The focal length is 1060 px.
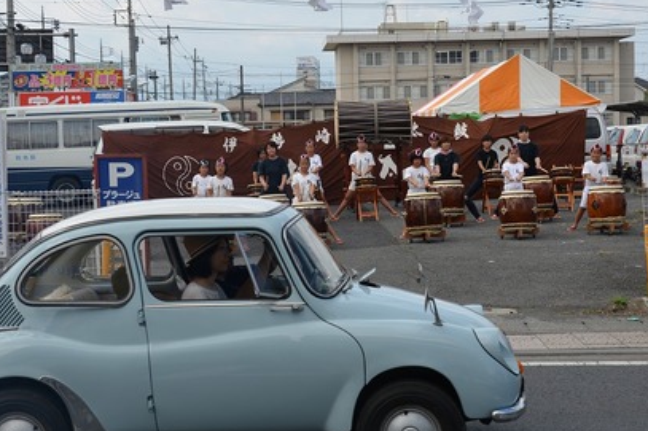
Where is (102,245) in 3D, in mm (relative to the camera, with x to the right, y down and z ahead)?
(-1300, 177, 6224)

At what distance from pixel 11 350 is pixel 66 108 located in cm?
2346

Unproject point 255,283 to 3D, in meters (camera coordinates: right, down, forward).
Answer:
(-0.40, 0.40, 6.12)

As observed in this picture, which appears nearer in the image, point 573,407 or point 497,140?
point 573,407

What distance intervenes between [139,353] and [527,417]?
3069 mm

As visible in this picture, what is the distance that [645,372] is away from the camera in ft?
29.5

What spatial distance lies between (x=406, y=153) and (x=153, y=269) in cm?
1884

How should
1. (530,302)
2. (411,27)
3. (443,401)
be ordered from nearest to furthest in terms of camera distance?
(443,401) < (530,302) < (411,27)

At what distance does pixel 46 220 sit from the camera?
43.3 feet

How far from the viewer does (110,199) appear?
43.4ft

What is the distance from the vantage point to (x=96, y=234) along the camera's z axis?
6196 millimetres

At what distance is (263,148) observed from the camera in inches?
913

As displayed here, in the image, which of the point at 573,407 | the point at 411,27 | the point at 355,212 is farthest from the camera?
the point at 411,27

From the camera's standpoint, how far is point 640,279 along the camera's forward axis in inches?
531

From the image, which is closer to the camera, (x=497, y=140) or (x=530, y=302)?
(x=530, y=302)

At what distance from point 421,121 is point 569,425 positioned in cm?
1842

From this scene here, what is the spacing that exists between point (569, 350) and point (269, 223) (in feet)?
16.2

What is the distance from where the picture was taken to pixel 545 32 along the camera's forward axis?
74.8 m

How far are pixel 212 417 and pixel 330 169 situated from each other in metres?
18.7

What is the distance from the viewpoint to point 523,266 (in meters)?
14.8

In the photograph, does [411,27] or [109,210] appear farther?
[411,27]

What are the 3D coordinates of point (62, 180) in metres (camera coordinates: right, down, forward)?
(-7.02, -0.94, 28.46)

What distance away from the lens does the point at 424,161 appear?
75.8 feet
